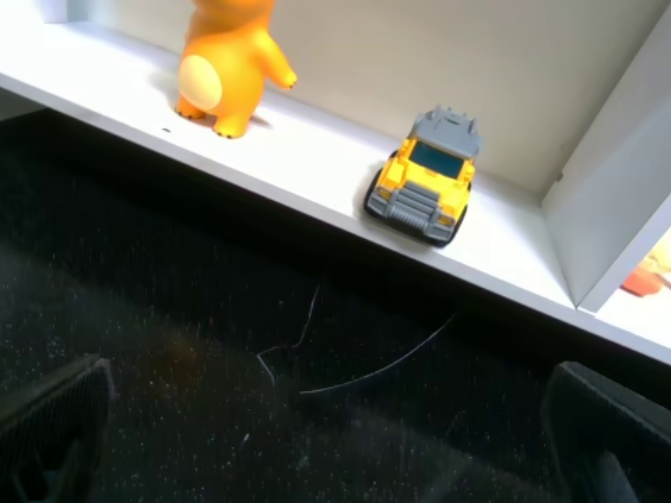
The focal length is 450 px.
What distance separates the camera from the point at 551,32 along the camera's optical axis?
396 mm

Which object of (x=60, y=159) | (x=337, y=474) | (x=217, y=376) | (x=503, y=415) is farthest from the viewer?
(x=60, y=159)

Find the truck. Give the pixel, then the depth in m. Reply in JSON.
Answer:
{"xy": [427, 176], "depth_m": 0.284}

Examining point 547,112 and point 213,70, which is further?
point 547,112

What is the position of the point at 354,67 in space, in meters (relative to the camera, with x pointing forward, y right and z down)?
(0.446, 0.018, -0.180)

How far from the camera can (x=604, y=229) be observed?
31.7cm

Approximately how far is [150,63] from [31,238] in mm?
208

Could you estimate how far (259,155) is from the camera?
1.106ft

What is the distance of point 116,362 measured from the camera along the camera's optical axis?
0.864 ft

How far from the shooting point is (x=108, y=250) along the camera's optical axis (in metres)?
0.341

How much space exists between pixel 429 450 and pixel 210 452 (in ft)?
0.451

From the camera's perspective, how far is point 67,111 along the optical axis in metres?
0.320

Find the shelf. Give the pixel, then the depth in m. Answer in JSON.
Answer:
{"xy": [283, 189], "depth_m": 0.309}

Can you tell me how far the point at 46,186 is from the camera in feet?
1.248

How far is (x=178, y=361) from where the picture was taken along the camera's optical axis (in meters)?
0.280

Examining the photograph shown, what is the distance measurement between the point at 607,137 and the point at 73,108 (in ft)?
1.354

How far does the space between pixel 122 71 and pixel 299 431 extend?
1.106 feet

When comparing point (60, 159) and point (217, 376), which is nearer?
point (217, 376)

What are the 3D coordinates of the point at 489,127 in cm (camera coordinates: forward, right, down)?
(44.8, 14.8, -11.9)
